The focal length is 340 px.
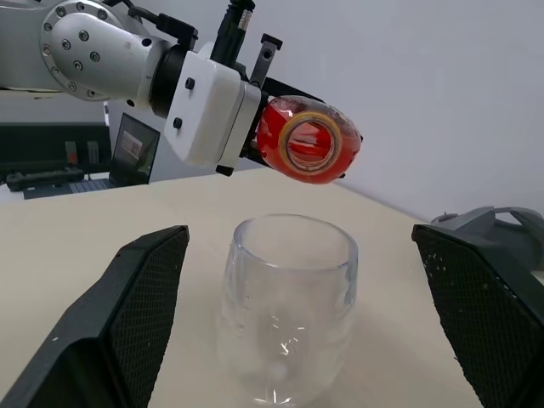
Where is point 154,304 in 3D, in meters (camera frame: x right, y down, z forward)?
(-0.025, 0.022, 0.074)

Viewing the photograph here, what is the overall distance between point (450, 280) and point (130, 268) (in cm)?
7.5

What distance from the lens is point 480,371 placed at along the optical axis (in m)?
0.07

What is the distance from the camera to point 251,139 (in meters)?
0.20

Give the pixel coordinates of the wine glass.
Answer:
(290,320)

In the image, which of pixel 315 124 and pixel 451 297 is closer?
pixel 451 297

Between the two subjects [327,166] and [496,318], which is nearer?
[496,318]

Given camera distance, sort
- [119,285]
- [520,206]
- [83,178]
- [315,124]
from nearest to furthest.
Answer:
1. [119,285]
2. [315,124]
3. [520,206]
4. [83,178]

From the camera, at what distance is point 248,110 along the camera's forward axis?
184 millimetres

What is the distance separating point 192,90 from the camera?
181 mm

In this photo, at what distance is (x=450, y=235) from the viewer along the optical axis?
8.4 centimetres

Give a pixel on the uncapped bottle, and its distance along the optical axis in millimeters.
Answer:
[307,141], 177 millimeters

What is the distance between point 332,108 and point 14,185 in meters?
0.98

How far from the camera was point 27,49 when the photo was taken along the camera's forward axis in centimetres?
20.5

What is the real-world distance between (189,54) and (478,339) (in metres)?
0.18

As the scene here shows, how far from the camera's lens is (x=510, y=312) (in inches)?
2.45

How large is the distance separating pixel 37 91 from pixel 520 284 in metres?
0.27

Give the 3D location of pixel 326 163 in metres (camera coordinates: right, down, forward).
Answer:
(0.032, -0.022, 0.182)

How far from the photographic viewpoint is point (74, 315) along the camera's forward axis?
6.0cm
